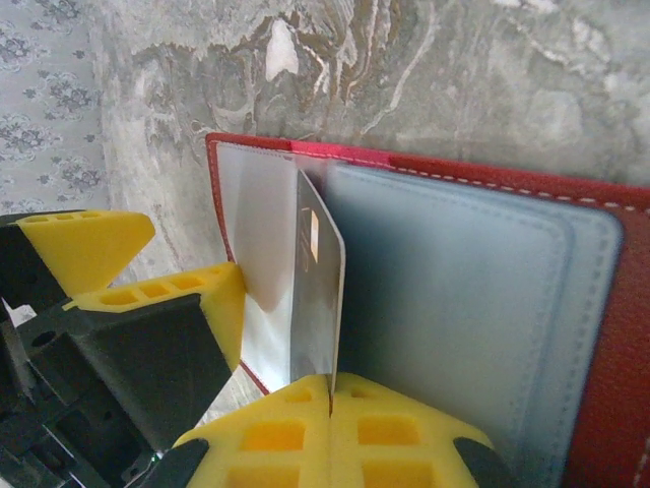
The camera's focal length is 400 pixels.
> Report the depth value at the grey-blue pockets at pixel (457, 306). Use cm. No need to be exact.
8 centimeters
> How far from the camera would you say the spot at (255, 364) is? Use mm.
176 millimeters
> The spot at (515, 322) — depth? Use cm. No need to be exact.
7 centimeters
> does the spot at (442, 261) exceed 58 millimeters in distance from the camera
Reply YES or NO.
YES
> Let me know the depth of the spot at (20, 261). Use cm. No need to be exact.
19 centimeters
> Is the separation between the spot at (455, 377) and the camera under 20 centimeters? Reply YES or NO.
YES
